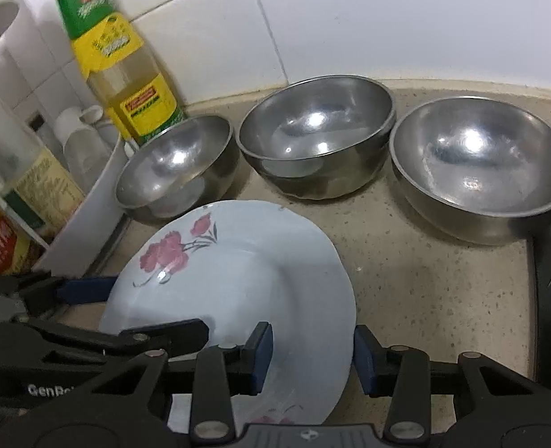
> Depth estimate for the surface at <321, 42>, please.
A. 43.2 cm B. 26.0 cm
B
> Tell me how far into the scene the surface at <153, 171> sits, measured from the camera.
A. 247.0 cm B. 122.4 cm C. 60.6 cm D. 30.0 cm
D
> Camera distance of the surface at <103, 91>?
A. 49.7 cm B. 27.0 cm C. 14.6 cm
B
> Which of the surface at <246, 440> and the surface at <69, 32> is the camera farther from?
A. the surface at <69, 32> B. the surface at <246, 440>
A
